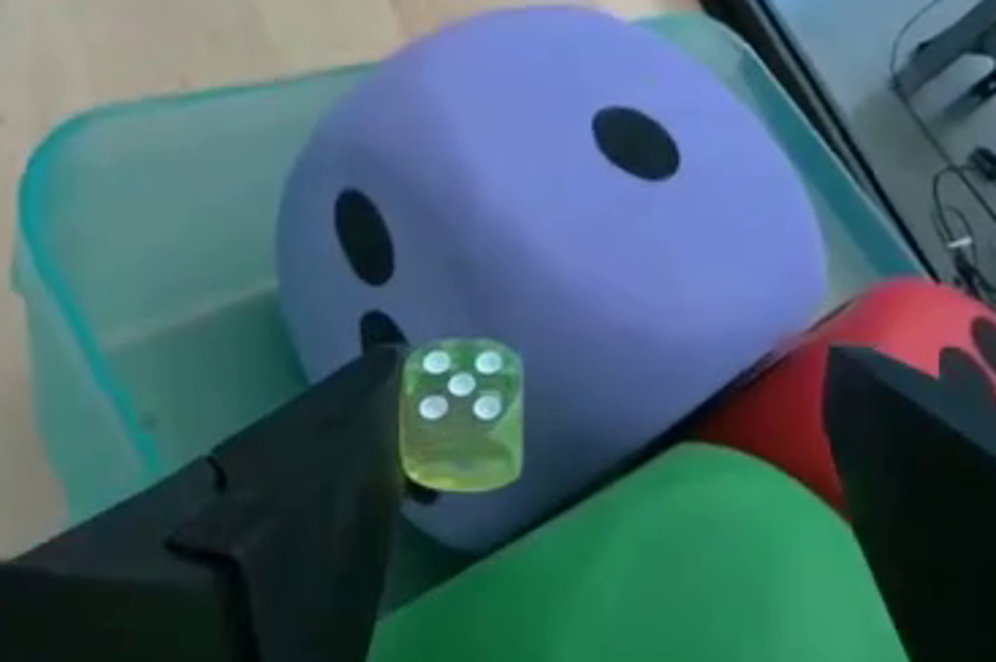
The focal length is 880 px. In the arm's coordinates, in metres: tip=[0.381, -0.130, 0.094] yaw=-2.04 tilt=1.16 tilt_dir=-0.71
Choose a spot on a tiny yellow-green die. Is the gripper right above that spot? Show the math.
Tiny yellow-green die: at (462, 413)
Going straight down, the gripper lands at: (351, 616)
Offset right in the picture ≈ -0.017 m, after correcting for the viewing angle (in raw pixels, the point is right of the landing spot)
Offset up in the picture ≈ -0.005 m, after correcting for the viewing angle (in raw pixels, the point is above the landing spot)
Picture right, in the arm's axes = (cos(yaw), sin(yaw)) = (cos(-2.04), sin(-2.04)) = (-0.452, -0.892)
Picture up, in the arm's axes = (-sin(yaw), cos(yaw)) = (0.892, -0.452)
Move = offset right · picture right + offset up · picture up = -0.017 · (-0.452, -0.892) + (-0.005) · (0.892, -0.452) = (0.003, 0.017) m
Target = tip + move = (0.381, -0.130) + (0.003, 0.017) = (0.384, -0.113) m
Distance to move = √(0.003² + 0.017²) = 0.017 m
Lined up (within 0.02 m)? 0.017 < 0.02, so yes
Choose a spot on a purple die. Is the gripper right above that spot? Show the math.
Purple die: at (527, 229)
Going straight down, the gripper lands at: (351, 616)
Offset right in the picture ≈ -0.008 m, after correcting for the viewing angle (in raw pixels, the point is right of the landing spot)
Offset up in the picture ≈ 0.031 m
Picture right, in the arm's axes = (cos(yaw), sin(yaw)) = (cos(-2.04), sin(-2.04)) = (-0.452, -0.892)
Picture up, in the arm's axes = (-sin(yaw), cos(yaw)) = (0.892, -0.452)
Move = offset right · picture right + offset up · picture up = -0.008 · (-0.452, -0.892) + 0.031 · (0.892, -0.452) = (0.031, -0.007) m
Target = tip + move = (0.381, -0.130) + (0.031, -0.007) = (0.412, -0.137) m
Distance to move = √(0.031² + (-0.007)²) = 0.032 m
Lined up (within 0.02 m)? 0.032 ≥ 0.02, so no
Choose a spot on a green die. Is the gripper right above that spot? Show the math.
Green die: at (606, 595)
Going straight down, the gripper lands at: (351, 616)
Offset right in the picture ≈ 0.010 m
Offset up in the picture ≈ -0.018 m, after correcting for the viewing angle (in raw pixels, the point is above the landing spot)
Picture right, in the arm's axes = (cos(yaw), sin(yaw)) = (cos(-2.04), sin(-2.04)) = (-0.452, -0.892)
Picture up, in the arm's axes = (-sin(yaw), cos(yaw)) = (0.892, -0.452)
Move = offset right · picture right + offset up · picture up = 0.010 · (-0.452, -0.892) + (-0.018) · (0.892, -0.452) = (-0.021, -0.001) m
Target = tip + move = (0.381, -0.130) + (-0.021, -0.001) = (0.360, -0.131) m
Distance to move = √((-0.021)² + (-0.001)²) = 0.021 m
Lined up (within 0.02 m)? 0.021 ≥ 0.02, so no
